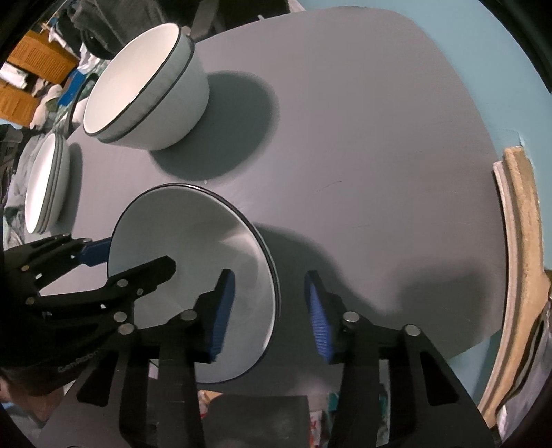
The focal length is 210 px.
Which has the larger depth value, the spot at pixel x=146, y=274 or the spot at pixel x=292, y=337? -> the spot at pixel x=292, y=337
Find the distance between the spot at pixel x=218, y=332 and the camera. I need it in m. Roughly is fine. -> about 0.08 m
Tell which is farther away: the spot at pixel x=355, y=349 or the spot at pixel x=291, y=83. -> the spot at pixel x=291, y=83
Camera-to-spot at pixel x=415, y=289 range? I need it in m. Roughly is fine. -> about 0.12 m
